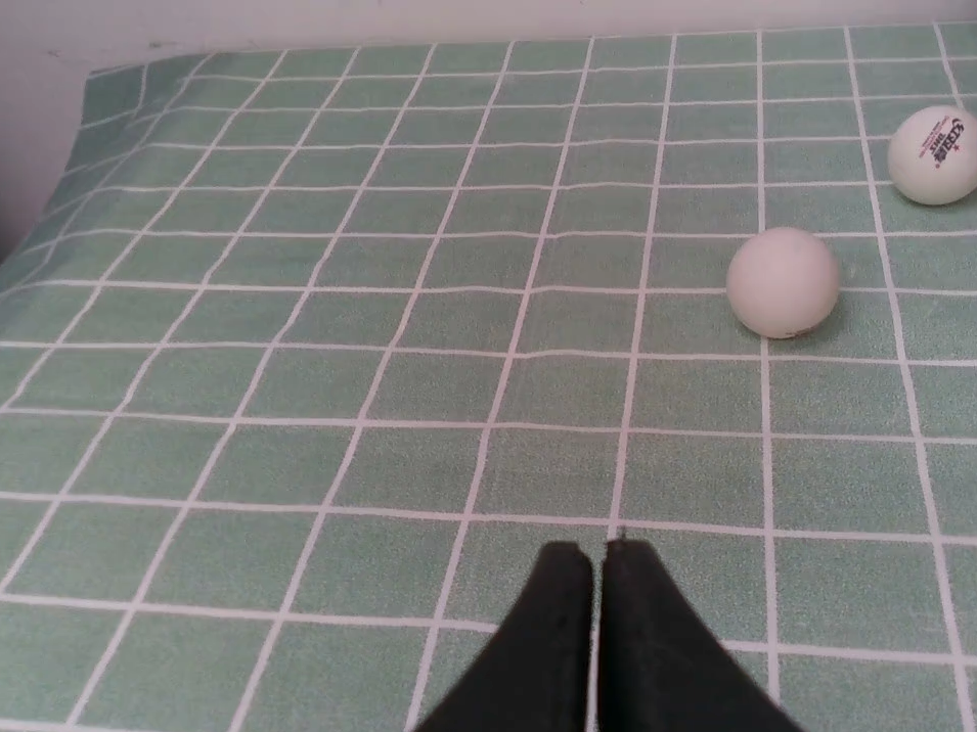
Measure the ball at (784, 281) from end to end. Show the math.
Physical span ~ 4.0 cm
Opposite edges: (732, 308), (834, 257)
Span in the image = sqrt((834 - 732)**2 + (308 - 257)**2) = 114 px
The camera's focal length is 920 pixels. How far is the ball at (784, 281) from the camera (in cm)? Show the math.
Depth = focal length * physical span / span in the image = 920 * 4.0 / 114 = 32.3 cm
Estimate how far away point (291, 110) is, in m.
0.505
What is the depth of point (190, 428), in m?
0.330
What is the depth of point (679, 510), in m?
0.291
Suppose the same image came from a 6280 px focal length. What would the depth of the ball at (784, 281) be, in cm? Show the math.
Depth = focal length * physical span / span in the image = 6280 * 4.0 / 114 = 220.4 cm
